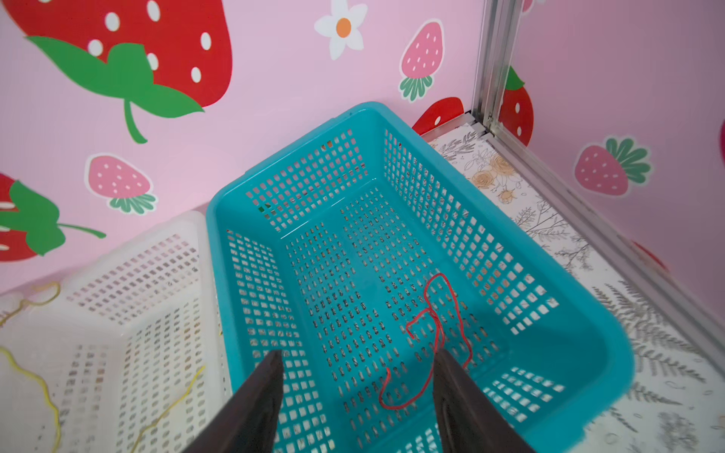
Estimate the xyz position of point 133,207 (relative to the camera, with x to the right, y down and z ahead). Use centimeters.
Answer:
(-32.8, -1.8, 36.9)

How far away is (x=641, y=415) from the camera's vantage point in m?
0.212

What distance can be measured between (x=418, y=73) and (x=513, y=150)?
196 millimetres

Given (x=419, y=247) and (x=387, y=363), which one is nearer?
(x=387, y=363)

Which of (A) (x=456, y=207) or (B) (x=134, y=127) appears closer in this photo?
(A) (x=456, y=207)

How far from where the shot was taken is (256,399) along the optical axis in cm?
7.1

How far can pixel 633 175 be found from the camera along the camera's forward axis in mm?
274

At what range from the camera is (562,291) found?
180 millimetres

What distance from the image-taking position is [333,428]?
9.78 inches

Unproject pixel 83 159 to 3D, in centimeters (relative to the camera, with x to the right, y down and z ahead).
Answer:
(-33.1, -6.9, 30.5)

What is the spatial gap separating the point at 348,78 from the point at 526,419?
36.7 centimetres

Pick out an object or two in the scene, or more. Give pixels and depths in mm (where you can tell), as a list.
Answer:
- thin red cable (429,310)
- teal basket (314,176): 367 mm

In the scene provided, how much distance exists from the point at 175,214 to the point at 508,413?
0.471 metres

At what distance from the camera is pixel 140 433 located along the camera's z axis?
0.997 ft

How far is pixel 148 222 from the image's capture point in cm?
39.4

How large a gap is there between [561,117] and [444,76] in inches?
6.55

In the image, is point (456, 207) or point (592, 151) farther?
point (592, 151)

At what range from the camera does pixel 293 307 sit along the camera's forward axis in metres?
0.327
